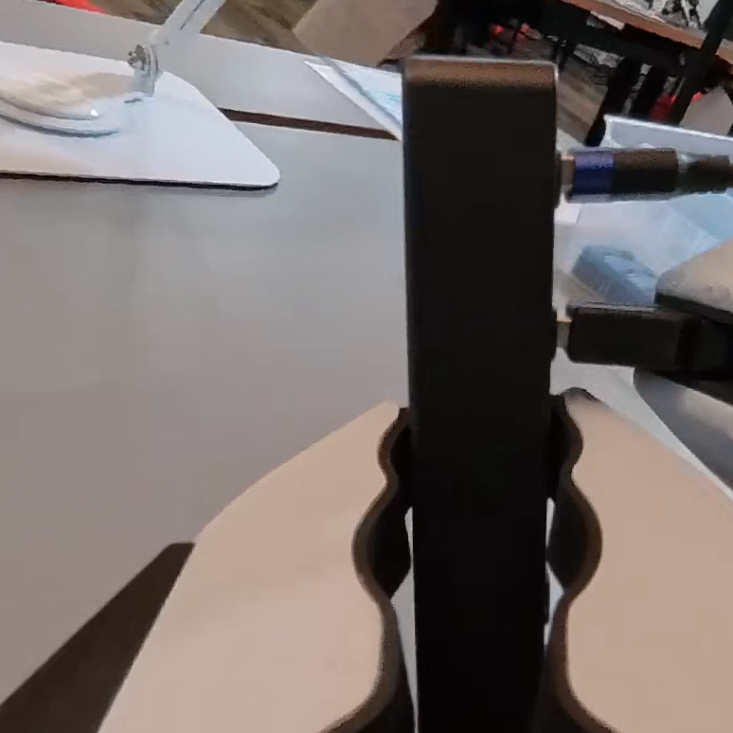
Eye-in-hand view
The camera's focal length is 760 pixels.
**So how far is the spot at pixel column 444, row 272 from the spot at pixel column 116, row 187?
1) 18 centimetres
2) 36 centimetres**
2)

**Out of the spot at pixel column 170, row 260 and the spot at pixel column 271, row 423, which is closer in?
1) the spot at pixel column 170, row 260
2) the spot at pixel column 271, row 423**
2)

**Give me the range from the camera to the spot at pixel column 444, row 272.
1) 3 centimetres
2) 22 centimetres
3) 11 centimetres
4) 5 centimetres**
3)

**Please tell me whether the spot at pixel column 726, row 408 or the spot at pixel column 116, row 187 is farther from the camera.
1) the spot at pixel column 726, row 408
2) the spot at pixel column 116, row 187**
2)

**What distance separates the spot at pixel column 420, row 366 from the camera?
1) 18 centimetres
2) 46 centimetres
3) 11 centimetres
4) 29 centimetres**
3)

